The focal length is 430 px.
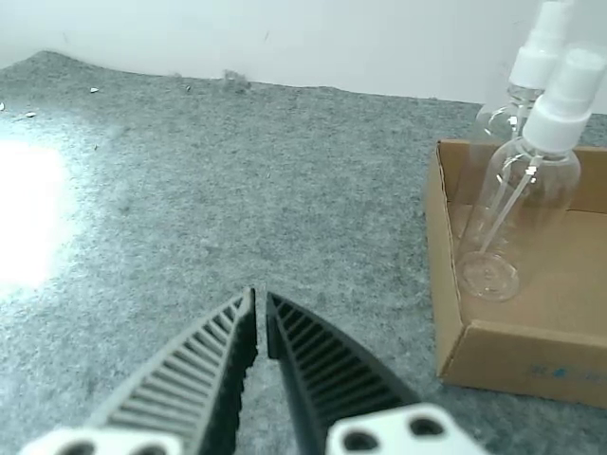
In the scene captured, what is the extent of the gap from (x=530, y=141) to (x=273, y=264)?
161 millimetres

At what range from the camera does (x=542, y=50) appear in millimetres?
206

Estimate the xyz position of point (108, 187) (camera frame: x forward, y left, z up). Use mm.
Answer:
(340, 153, 34)

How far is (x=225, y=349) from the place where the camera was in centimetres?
10.0

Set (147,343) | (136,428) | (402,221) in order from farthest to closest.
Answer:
(402,221), (147,343), (136,428)

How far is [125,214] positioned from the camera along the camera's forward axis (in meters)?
0.32

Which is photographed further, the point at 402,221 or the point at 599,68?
the point at 402,221

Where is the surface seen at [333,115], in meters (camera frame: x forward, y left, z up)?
(0.414, -0.031, 0.112)

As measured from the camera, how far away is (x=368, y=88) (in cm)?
44.4

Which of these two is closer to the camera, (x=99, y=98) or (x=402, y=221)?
(x=402, y=221)

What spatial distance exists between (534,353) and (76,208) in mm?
311

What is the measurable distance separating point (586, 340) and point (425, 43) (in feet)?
1.04

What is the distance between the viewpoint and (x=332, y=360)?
99 mm

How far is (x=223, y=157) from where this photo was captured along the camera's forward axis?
36.7 cm

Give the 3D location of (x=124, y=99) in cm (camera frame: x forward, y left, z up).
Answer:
(44.3, 18.3, 13.6)

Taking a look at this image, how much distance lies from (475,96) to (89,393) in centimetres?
41.1

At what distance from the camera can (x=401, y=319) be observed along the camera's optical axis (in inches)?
9.77

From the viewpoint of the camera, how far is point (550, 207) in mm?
210

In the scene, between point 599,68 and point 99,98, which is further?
point 99,98

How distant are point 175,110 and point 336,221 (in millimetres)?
222

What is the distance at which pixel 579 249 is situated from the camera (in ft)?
0.93

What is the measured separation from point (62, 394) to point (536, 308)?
0.27 metres

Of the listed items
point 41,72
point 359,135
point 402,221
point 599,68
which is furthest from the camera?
point 41,72
